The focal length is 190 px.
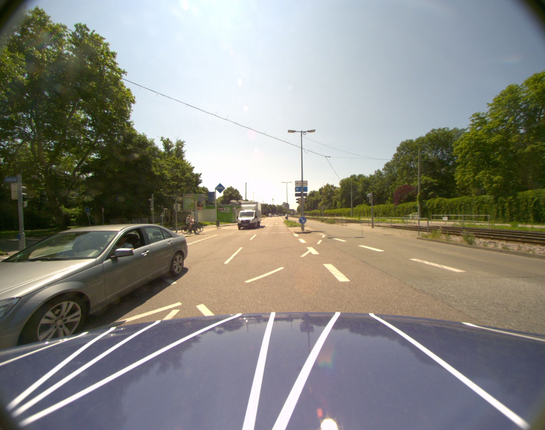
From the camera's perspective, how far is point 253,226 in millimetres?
21243

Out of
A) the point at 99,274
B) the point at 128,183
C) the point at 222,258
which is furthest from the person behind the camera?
the point at 128,183

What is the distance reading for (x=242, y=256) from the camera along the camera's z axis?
7.70 meters

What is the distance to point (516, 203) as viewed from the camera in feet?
57.5

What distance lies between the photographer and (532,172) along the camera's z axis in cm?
1843

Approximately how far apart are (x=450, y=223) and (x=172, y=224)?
38.4 metres

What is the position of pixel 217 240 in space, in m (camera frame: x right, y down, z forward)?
(-3.79, 1.61, 13.00)

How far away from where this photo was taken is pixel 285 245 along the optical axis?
10115 millimetres

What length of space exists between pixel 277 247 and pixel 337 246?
3.01 m

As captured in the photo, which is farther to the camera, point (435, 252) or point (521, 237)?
point (521, 237)

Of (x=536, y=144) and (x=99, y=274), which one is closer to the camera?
(x=99, y=274)

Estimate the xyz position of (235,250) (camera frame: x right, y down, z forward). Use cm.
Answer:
(-185, 160, 922)

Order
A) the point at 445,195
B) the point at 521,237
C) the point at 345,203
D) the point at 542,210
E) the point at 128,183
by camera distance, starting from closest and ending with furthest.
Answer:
the point at 521,237
the point at 542,210
the point at 128,183
the point at 445,195
the point at 345,203

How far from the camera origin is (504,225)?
670 inches

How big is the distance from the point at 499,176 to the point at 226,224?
36253 millimetres

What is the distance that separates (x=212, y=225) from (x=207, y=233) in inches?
607

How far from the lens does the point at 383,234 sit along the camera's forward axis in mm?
14131

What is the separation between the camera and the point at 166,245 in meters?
4.75

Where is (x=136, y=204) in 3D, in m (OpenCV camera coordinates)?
(-18.38, -1.66, 25.60)

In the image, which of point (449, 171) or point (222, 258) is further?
point (449, 171)

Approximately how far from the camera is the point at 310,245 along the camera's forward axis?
9926 millimetres

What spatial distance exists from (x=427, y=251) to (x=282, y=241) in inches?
272

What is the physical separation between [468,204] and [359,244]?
21.6 metres
